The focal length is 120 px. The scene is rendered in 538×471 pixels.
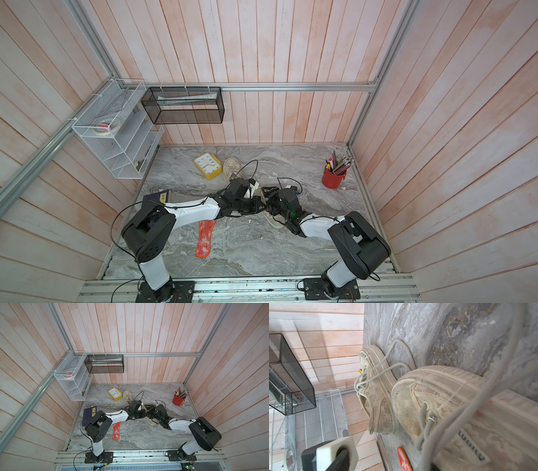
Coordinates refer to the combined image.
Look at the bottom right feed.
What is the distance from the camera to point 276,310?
1.069ft

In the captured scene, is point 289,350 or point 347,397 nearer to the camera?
point 289,350

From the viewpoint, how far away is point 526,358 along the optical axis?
0.315 feet

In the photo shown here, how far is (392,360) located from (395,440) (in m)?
0.230

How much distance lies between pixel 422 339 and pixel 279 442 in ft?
2.315

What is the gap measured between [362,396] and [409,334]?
16.5cm

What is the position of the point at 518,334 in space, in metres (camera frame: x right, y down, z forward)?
(0.080, -0.035, 0.097)

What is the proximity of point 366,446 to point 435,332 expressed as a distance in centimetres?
68.3

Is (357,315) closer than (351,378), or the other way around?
(357,315)

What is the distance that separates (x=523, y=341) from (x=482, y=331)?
0.096 feet

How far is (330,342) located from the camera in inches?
19.07

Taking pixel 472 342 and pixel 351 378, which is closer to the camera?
pixel 472 342

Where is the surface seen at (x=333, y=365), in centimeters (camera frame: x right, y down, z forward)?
(-36.1, -10.5, 58.8)

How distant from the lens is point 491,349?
0.112 m

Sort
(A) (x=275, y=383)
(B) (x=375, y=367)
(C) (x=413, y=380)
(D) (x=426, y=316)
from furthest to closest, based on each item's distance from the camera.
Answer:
(A) (x=275, y=383), (B) (x=375, y=367), (D) (x=426, y=316), (C) (x=413, y=380)

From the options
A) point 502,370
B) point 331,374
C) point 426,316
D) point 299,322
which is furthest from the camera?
point 331,374

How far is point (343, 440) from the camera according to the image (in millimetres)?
116

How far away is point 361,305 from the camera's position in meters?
0.416

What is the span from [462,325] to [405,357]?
0.119m

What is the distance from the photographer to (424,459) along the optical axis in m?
0.088

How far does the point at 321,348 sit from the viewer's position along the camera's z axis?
48.6 centimetres

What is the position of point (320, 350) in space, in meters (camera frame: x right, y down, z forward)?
(-0.366, -0.148, 0.492)

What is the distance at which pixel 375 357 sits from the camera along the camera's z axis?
0.302 metres
